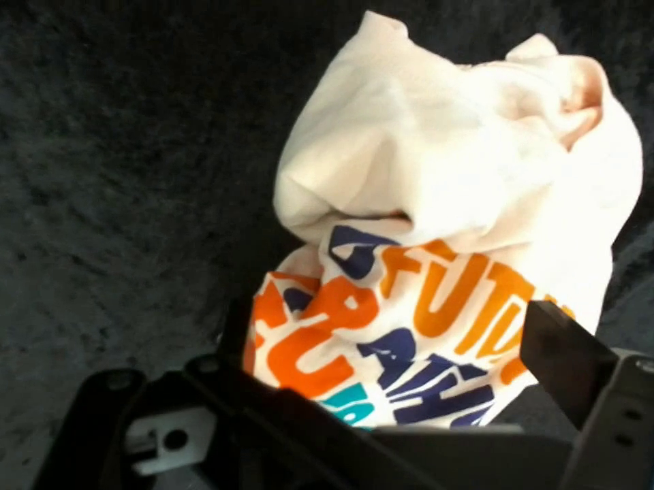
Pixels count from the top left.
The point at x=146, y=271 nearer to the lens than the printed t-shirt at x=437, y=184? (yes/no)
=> no
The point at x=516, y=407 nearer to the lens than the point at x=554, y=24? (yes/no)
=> no
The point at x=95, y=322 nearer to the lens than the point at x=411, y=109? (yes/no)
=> no
